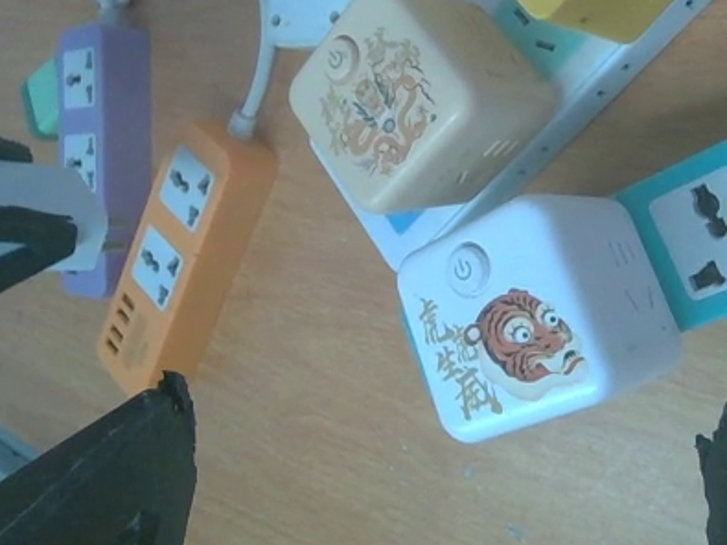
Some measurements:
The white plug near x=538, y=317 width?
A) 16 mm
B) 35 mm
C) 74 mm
C
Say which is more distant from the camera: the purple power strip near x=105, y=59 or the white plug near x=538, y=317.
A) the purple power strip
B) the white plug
A
